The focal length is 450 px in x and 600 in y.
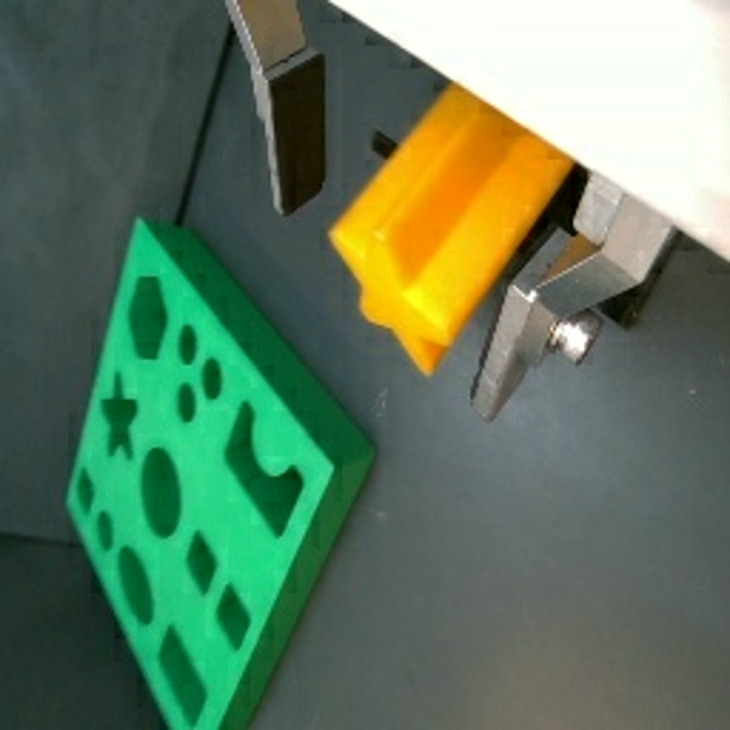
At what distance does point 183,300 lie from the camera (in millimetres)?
319

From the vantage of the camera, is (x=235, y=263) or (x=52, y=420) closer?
(x=235, y=263)

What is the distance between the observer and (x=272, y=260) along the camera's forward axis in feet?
1.115

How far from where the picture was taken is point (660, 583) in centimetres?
21.1

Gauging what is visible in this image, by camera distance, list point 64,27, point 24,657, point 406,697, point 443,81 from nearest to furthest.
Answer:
point 443,81 < point 406,697 < point 64,27 < point 24,657

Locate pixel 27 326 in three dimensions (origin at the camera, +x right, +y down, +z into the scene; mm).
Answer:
(-296, -28, 397)

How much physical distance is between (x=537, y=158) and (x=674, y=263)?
0.328ft

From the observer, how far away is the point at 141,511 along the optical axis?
357 millimetres

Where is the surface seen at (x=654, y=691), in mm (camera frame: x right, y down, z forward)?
(144, 117, 213)

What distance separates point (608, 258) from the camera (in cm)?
9.1

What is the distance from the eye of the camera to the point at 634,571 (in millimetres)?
217

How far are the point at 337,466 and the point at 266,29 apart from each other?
17.5 cm

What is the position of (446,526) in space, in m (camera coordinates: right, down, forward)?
(0.054, 0.072, 0.270)

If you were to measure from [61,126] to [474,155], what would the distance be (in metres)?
0.352

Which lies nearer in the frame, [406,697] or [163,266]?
[406,697]

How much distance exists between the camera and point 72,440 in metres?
0.441

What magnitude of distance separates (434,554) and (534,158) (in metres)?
0.185

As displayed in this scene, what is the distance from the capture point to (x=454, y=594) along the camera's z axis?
0.268 meters

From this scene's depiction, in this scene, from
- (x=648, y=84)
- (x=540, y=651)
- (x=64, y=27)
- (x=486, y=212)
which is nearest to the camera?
(x=648, y=84)

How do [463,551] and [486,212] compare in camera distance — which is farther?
[463,551]

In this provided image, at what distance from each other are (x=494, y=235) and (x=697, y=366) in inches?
4.98

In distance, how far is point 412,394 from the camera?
28.0cm

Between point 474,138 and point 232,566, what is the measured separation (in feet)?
0.825
